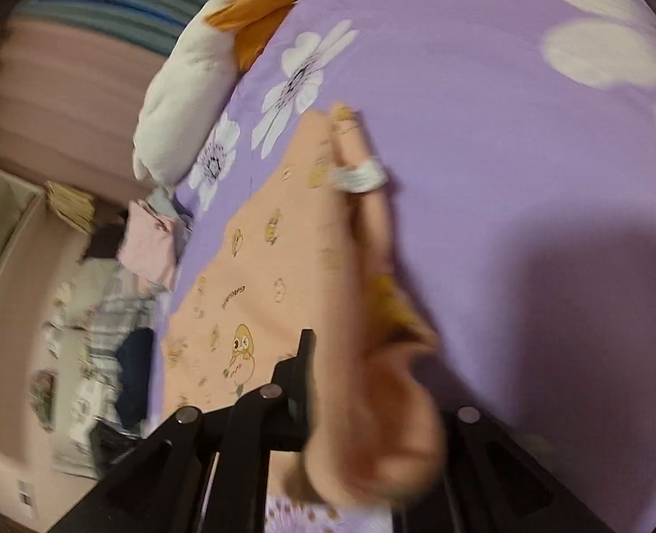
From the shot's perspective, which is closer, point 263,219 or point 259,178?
point 263,219

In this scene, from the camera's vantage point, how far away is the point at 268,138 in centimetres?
33.3

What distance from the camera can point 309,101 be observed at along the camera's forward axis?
10.50 inches

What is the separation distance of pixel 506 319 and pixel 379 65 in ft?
0.705

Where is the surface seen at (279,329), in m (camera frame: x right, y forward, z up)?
(-0.028, 0.155, -0.036)

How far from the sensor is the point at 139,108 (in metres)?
1.000

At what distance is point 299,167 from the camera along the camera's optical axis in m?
0.178

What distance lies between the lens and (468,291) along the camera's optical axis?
0.090 m

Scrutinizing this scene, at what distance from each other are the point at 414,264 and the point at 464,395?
0.057 meters

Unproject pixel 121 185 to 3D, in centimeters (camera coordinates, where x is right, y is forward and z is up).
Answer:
(-128.2, 131.3, 51.3)

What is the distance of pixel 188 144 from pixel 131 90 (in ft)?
3.178

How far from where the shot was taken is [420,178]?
122mm

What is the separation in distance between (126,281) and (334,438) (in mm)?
1223

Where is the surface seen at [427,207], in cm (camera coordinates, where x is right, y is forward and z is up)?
(4.4, 11.5, 2.6)

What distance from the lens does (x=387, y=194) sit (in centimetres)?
13.7

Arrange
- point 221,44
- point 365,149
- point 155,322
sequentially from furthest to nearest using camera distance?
point 155,322, point 221,44, point 365,149

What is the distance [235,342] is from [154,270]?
602 millimetres

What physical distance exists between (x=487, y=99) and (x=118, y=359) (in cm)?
108.2

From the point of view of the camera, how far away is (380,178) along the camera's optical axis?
132mm

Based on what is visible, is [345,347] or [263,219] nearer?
[345,347]

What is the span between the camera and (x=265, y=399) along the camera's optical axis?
77mm

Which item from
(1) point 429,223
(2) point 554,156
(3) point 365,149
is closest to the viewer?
(2) point 554,156
